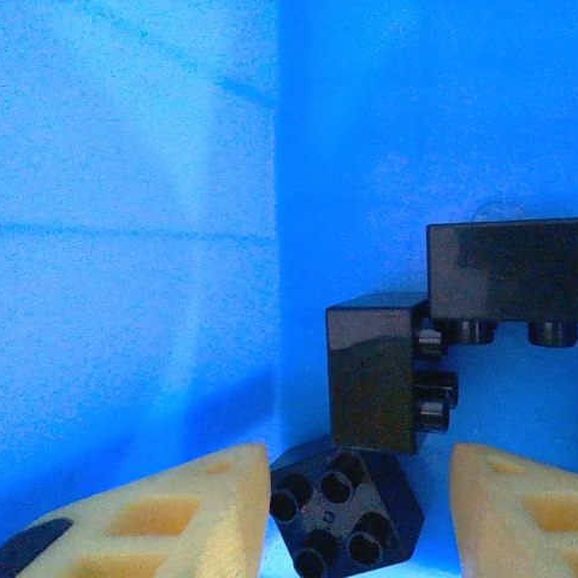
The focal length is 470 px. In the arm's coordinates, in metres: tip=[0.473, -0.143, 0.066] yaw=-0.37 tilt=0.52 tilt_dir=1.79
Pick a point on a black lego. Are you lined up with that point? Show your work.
Black lego: pixel (343, 519)
Going straight down, the gripper lands at: (370, 453)
Offset right in the picture ~ -0.011 m
Offset up in the picture ~ -0.024 m
Picture right, in the arm's axes = (cos(yaw), sin(yaw)) = (cos(-0.37), sin(-0.37)) = (0.932, -0.362)
Picture up, in the arm's axes = (-sin(yaw), cos(yaw)) = (0.362, 0.932)
Move = offset right * picture right + offset up * picture up = -0.011 * (0.932, -0.362) + (-0.024) * (0.362, 0.932) = (-0.019, -0.018) m
Target = tip + move = (0.473, -0.143) + (-0.019, -0.018) = (0.454, -0.161) m
Length of the move = sqrt((-0.019)**2 + (-0.018)**2) = 0.026 m
Lined up (within 0.02 m)? 0.026 >= 0.02, so no
